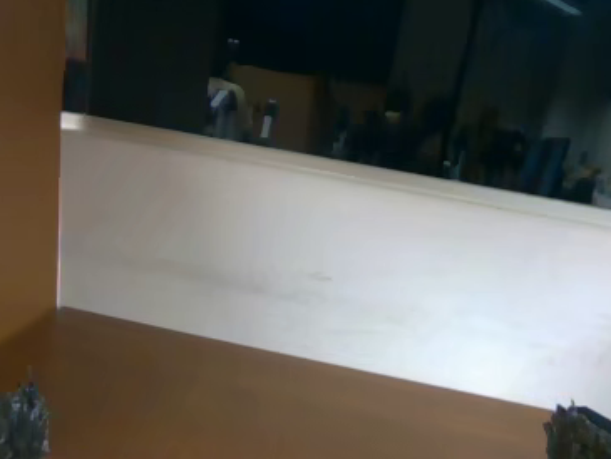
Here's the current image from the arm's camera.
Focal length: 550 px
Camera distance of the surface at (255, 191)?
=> Roughly 1.015 metres
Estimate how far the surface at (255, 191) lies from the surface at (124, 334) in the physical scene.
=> Roughly 0.367 metres
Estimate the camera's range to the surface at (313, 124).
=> Roughly 1.004 metres
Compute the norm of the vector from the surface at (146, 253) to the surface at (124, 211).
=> Roughly 0.091 metres
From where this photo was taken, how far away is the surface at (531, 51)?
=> Roughly 0.936 metres
